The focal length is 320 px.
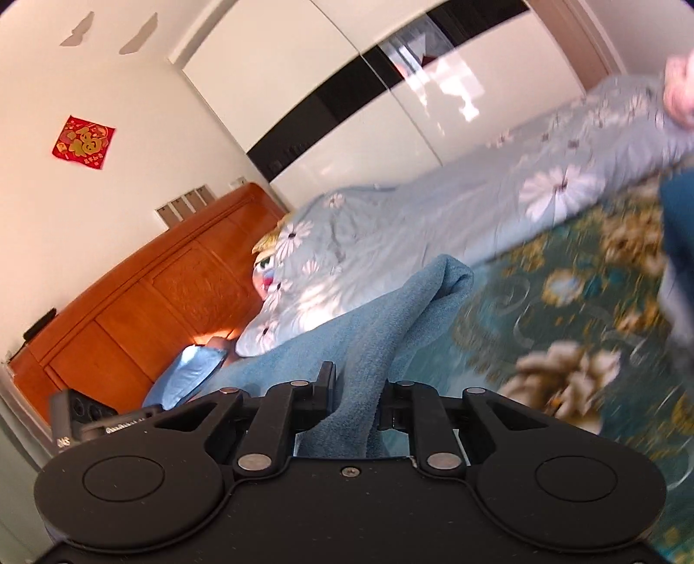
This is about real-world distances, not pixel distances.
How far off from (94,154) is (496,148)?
198.6 cm

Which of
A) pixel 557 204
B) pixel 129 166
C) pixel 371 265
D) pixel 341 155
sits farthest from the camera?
pixel 341 155

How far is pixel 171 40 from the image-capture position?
160.0 cm

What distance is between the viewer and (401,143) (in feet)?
5.835

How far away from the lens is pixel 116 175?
50.91 inches

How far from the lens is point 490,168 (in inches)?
39.46

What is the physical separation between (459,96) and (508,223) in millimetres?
1368

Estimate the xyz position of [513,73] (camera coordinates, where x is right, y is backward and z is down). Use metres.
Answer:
(0.889, -1.336, -1.200)

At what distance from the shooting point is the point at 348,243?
4.418 feet

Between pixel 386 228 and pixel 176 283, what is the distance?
2.956 ft

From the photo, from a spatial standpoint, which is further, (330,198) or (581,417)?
(330,198)

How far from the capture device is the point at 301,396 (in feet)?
0.315

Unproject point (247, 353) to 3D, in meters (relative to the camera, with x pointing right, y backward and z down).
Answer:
(-0.375, -1.099, 0.226)

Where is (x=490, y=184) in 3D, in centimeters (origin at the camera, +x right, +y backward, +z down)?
(38.3, -81.1, -29.4)

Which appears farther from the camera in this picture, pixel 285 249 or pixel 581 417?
pixel 285 249

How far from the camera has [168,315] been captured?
114.9 cm

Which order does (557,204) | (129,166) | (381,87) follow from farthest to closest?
1. (381,87)
2. (129,166)
3. (557,204)

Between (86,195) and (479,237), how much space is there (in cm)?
168.4

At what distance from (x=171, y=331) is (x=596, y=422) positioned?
4.297 feet

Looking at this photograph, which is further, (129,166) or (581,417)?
(129,166)

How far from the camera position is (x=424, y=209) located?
104.2 cm

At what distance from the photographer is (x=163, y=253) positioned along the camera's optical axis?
126.4 cm

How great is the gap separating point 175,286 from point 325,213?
30.45 inches
